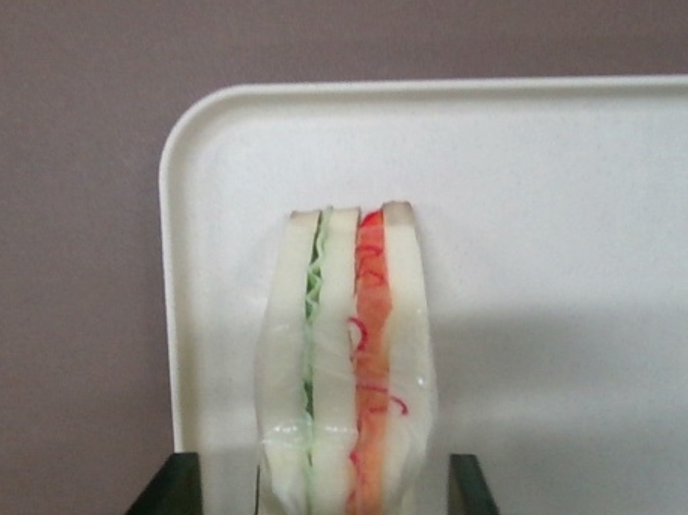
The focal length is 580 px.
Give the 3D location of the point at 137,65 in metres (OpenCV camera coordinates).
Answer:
(-0.078, -0.073, 0.228)

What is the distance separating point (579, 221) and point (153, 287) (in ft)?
0.548

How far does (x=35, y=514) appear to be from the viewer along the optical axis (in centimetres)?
23.3

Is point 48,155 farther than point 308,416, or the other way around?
point 48,155

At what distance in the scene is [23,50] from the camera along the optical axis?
229 millimetres

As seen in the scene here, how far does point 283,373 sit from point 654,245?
15.2cm

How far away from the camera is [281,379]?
0.176m

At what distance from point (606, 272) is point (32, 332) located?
22.6cm

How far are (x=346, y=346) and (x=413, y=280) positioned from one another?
0.035 m

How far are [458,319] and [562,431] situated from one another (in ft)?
0.203

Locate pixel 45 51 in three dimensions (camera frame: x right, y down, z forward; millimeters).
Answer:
(-112, -77, 229)

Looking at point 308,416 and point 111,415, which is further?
point 111,415

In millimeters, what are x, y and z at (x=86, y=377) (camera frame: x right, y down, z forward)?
(-101, 48, 231)

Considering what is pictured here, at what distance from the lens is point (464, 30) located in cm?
22.4

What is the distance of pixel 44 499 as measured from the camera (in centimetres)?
23.2

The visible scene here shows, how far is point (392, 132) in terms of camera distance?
0.731 feet

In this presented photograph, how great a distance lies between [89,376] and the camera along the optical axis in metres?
0.231

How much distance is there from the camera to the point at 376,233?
0.210 meters

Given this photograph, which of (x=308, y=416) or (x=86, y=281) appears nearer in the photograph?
(x=308, y=416)

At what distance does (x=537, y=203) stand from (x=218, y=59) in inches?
5.25

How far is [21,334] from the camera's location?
23.1 centimetres
